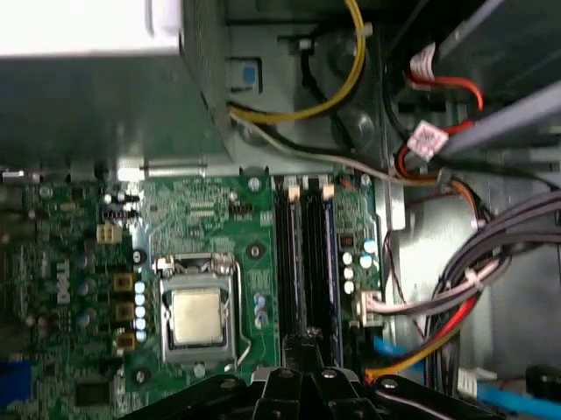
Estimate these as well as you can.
Query: The surface at (114, 57) is how far from the camera? Use a full sentence.
Result: From where the picture was taken, the surface at (114, 57) is about 8.7 cm away.
Query: closer one? the surface at (347, 66) / the surface at (266, 407)
Use a full sentence.
Result: Of the surface at (347, 66) and the surface at (266, 407), the camera is closer to the surface at (266, 407).
Query: what is distance between the surface at (396, 243) and the surface at (347, 66)
Use a full sentence.
Result: The distance from the surface at (396, 243) to the surface at (347, 66) is 12.9 cm.
Query: Depth estimate for the surface at (505, 346), please. Use a full sentence.
Result: Seen from the camera, the surface at (505, 346) lies at a depth of 24.8 cm.
Query: Could you figure out which of the surface at (396, 243) and the surface at (196, 156) is farther away? Use a full sentence.
Result: Comparing the surface at (196, 156) and the surface at (396, 243), the more distant object is the surface at (396, 243).
